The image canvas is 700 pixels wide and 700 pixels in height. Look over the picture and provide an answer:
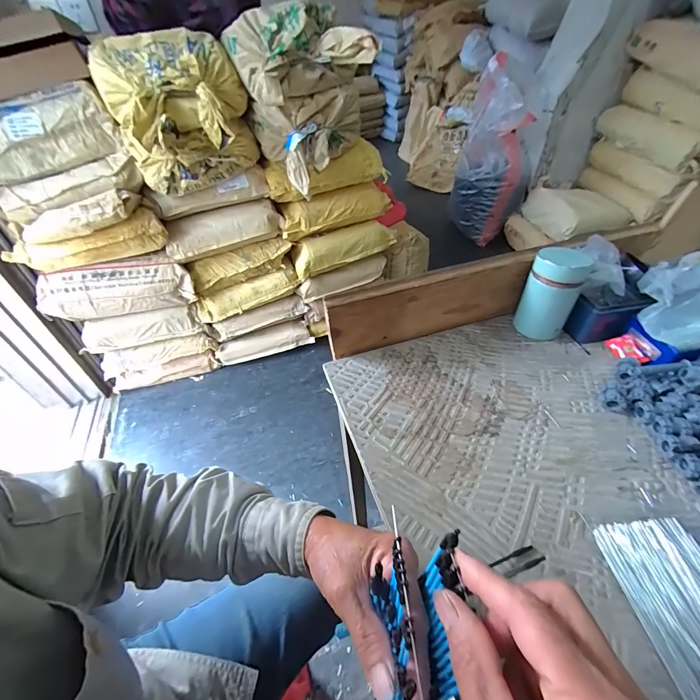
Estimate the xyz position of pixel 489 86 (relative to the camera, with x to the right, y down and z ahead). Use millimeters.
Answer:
(799, -1517, 1974)

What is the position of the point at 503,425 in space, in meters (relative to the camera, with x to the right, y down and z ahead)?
(0.176, 0.087, 0.393)

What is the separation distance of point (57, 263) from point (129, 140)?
0.471 metres

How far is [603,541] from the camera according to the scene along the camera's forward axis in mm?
303

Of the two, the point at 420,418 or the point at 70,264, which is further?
the point at 70,264

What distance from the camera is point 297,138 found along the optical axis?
3.379ft

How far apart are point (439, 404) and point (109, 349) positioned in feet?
4.292

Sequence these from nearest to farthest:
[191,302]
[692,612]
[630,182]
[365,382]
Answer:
[692,612] < [365,382] < [191,302] < [630,182]

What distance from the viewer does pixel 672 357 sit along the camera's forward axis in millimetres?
406

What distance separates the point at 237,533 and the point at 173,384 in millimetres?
1312

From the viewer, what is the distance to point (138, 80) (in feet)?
2.870

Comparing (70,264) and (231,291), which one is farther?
(231,291)

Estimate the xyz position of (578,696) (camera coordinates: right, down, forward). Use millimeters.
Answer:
(80, 121, 120)

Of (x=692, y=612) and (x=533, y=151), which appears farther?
(x=533, y=151)

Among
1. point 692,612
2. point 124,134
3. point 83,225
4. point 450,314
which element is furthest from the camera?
point 83,225

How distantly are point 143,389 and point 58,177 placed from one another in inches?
30.88

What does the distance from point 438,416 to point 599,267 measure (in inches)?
11.59

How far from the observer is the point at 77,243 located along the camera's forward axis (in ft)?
3.391

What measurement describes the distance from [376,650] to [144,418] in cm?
140.4

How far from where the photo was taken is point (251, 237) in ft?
3.965

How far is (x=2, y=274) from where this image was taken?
1.028m

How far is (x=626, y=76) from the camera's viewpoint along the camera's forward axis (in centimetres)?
169.5

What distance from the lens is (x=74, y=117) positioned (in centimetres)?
90.2
